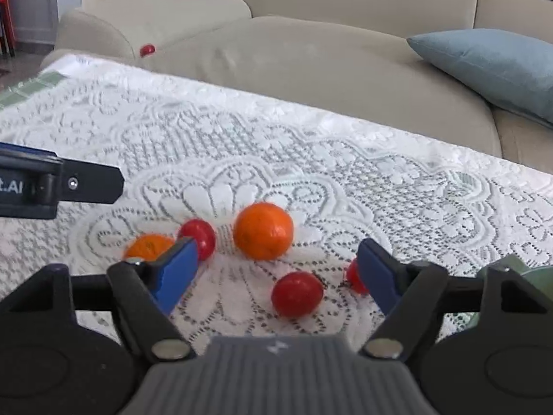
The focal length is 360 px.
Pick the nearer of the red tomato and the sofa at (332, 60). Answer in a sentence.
For the red tomato versus the sofa, closer to the camera is the red tomato.

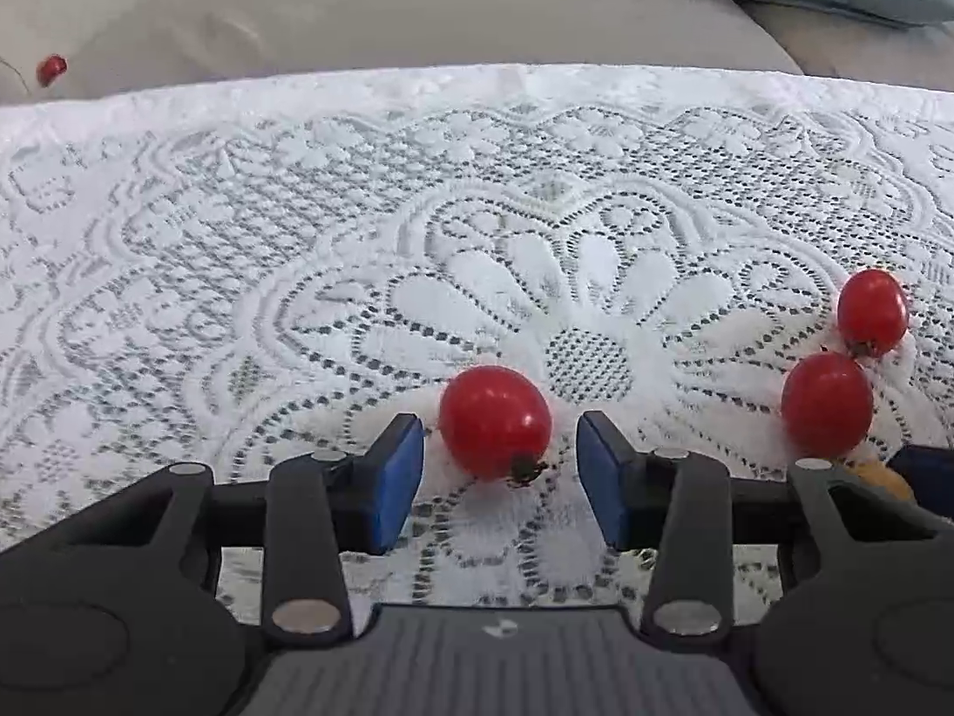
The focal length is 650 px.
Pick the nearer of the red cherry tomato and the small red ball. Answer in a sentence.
For the red cherry tomato versus the small red ball, closer to the camera is the red cherry tomato.

